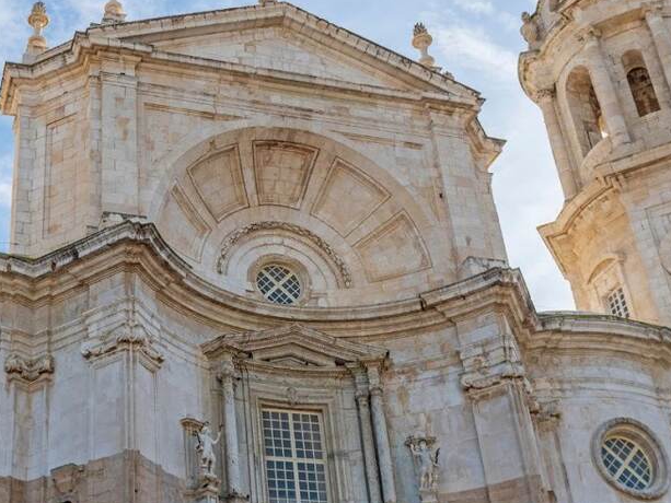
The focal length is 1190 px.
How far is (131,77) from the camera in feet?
88.6

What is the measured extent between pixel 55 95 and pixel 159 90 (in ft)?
7.98

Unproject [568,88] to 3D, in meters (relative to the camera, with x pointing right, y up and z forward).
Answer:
(7.01, 4.96, 37.37)

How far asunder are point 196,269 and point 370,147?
18.4 ft

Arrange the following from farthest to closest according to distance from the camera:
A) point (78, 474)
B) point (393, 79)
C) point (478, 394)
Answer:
1. point (393, 79)
2. point (478, 394)
3. point (78, 474)

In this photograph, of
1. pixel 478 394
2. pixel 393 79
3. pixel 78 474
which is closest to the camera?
pixel 78 474

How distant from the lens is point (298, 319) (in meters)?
26.4

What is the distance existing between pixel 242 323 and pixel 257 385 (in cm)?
149

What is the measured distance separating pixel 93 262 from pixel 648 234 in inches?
624

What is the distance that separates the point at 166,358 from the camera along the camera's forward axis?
23557 millimetres

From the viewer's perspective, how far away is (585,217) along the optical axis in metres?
34.4

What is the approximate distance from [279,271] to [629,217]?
10001 millimetres

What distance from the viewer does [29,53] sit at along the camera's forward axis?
28.3m

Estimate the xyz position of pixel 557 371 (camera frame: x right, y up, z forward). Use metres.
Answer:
(5.09, -2.79, 28.26)

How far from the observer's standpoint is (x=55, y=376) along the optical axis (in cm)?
2290

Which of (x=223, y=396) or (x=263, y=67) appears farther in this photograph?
(x=263, y=67)

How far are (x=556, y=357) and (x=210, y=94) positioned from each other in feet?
33.4

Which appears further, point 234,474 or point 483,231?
point 483,231

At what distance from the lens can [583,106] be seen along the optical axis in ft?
123

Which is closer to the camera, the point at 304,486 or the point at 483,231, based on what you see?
the point at 304,486

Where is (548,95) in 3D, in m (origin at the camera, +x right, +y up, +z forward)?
(6.61, 4.87, 38.42)

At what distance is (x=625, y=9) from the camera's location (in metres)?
36.2

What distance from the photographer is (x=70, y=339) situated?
75.8 feet
